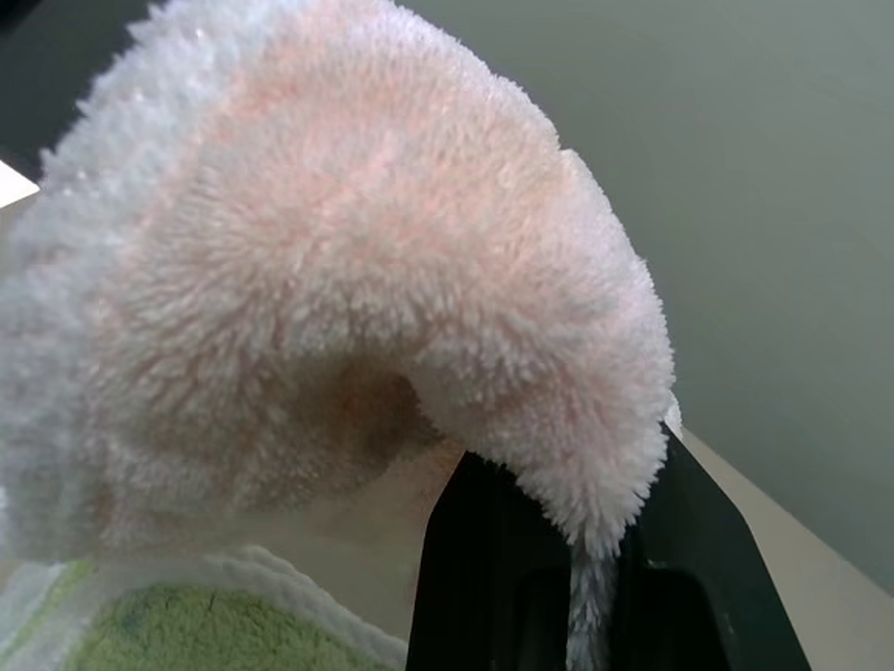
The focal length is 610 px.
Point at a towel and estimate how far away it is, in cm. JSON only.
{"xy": [314, 257], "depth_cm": 5.6}
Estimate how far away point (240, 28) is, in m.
0.06
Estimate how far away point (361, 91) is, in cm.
6.3
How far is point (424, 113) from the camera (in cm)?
6.4
